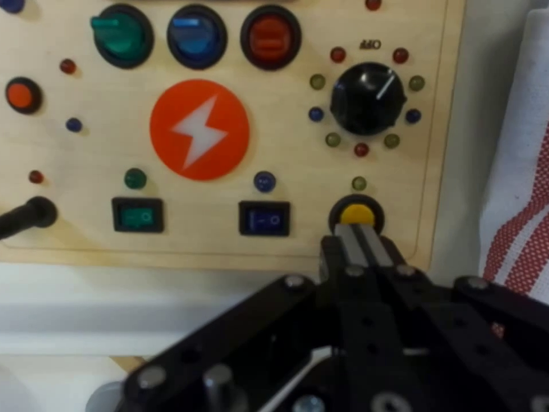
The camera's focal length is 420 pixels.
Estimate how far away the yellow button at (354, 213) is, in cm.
16.5
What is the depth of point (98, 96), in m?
0.165
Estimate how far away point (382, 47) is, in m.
0.154
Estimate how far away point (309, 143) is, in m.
0.166
